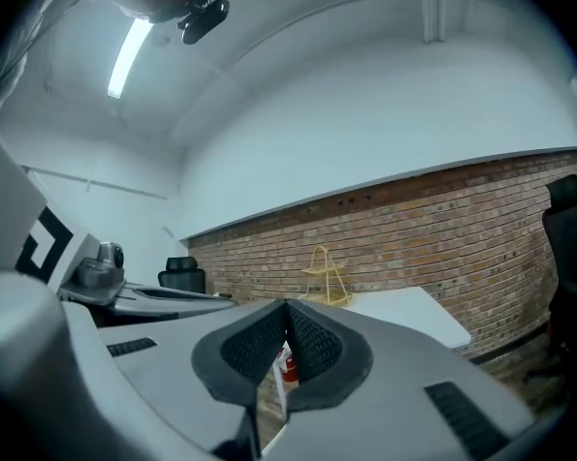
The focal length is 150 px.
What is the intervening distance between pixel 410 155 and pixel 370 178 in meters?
0.291

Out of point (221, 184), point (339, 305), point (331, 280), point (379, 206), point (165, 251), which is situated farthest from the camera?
point (165, 251)

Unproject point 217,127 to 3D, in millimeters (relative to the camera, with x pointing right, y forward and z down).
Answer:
(-1018, 1749, -1493)

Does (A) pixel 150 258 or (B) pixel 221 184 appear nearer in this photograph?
(B) pixel 221 184

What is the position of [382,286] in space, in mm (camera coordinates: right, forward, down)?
(593, 814, 353)

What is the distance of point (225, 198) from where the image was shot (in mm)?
1440

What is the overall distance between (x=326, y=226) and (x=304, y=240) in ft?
0.641

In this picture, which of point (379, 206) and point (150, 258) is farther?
point (150, 258)

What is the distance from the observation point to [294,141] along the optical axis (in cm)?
107.3

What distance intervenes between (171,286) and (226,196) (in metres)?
1.096

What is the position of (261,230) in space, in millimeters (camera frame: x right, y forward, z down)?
(-248, 1332, 4)

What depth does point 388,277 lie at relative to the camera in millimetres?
803

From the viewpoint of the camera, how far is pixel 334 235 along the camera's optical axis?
100.4 cm

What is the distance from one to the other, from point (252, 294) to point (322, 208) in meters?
1.011

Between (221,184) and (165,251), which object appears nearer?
(221,184)

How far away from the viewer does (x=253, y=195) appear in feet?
4.058

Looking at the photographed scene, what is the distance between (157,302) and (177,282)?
5.569 ft

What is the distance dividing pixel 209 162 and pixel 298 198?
1.455 meters

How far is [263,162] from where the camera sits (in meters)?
1.218

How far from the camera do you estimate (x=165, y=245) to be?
1876 millimetres

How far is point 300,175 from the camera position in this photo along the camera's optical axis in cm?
102.7

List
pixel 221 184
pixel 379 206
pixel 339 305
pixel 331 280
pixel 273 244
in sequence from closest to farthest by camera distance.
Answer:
1. pixel 339 305
2. pixel 379 206
3. pixel 331 280
4. pixel 273 244
5. pixel 221 184

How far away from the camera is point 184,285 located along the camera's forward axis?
131.6 cm
